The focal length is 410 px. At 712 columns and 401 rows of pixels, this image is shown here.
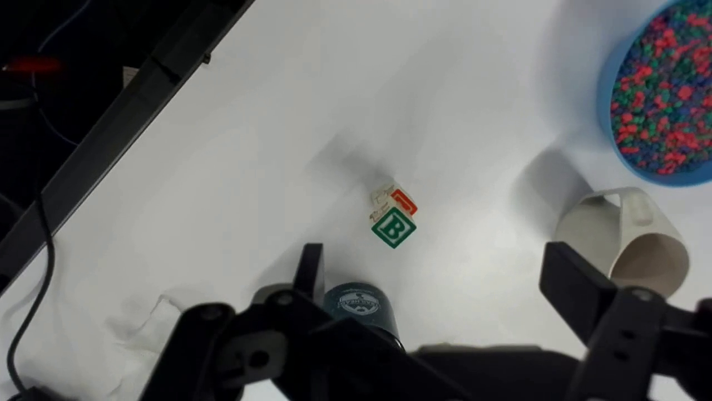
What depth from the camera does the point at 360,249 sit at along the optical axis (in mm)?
469

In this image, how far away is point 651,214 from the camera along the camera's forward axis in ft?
1.187

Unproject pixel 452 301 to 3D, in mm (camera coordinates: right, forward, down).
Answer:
(113, 496, 118)

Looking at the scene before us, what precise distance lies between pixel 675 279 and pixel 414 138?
0.283 m

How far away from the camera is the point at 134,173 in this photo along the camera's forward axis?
42.2 cm

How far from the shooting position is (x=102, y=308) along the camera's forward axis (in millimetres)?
477

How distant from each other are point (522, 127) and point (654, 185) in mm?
173

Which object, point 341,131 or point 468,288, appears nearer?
point 341,131

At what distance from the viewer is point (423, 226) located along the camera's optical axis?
1.520 feet

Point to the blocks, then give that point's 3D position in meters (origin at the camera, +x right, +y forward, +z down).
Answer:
[392,214], at (0.029, 0.350, 0.009)

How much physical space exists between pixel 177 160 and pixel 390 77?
0.234m

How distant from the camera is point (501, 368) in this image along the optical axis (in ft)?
0.297

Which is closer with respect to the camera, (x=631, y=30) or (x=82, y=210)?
(x=631, y=30)

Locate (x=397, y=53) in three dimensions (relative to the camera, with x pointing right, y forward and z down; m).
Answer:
(0.037, 0.396, -0.145)

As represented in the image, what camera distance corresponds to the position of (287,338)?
10.5 cm

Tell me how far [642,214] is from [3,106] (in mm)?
1358

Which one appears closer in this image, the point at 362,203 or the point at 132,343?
the point at 362,203

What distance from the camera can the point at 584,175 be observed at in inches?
17.54
